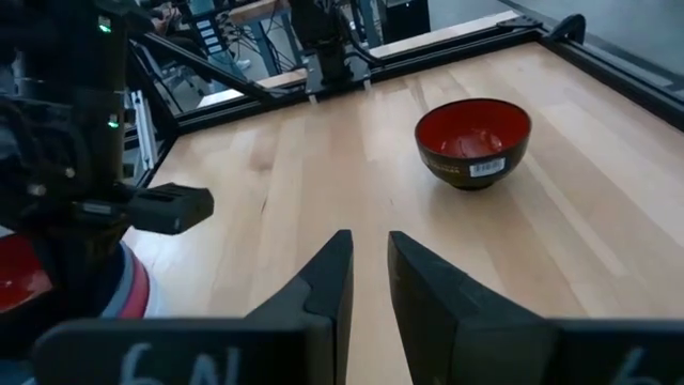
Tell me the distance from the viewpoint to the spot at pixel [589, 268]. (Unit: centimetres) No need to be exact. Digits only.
28
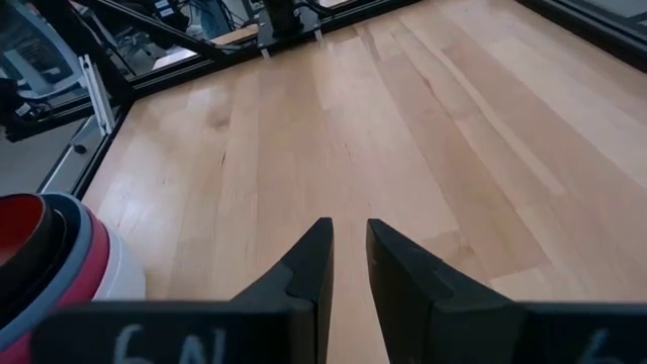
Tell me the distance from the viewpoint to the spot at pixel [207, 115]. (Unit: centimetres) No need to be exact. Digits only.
54
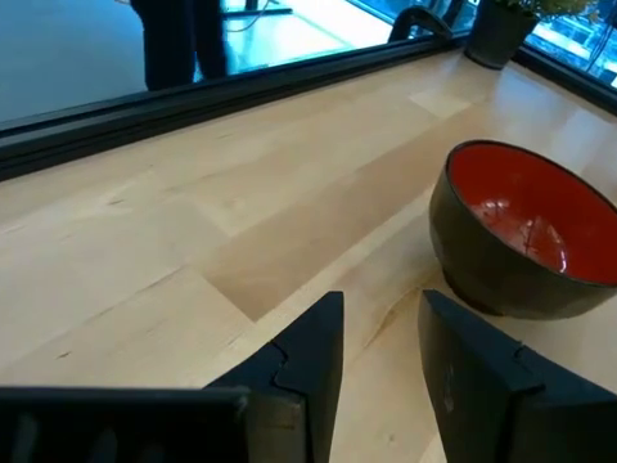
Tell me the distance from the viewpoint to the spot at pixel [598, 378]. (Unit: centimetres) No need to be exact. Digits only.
23
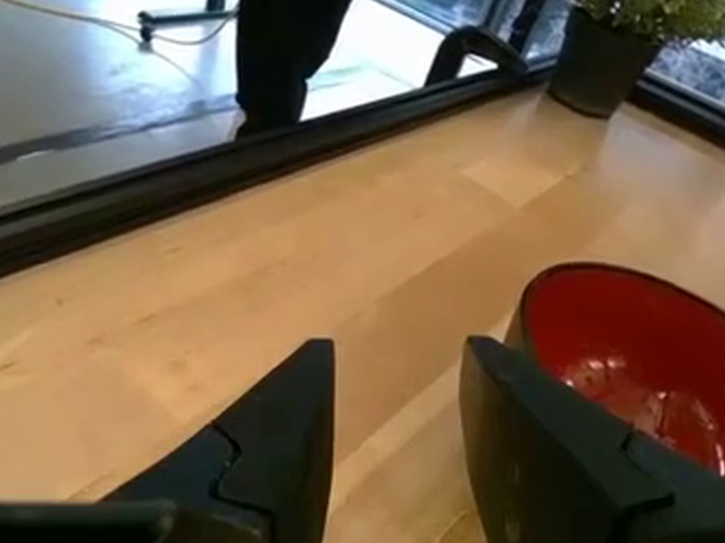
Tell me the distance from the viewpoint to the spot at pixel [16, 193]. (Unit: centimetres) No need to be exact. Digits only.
160
